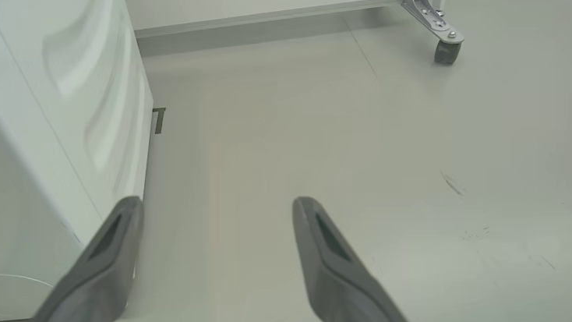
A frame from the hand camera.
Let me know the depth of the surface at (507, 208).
53.9 centimetres

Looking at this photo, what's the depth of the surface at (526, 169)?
59.3 centimetres

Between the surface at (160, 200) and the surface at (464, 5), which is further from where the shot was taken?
the surface at (464, 5)

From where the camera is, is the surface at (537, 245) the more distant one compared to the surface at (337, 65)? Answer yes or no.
no

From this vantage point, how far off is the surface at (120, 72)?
48.7 centimetres

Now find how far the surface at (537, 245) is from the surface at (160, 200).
46.4 centimetres

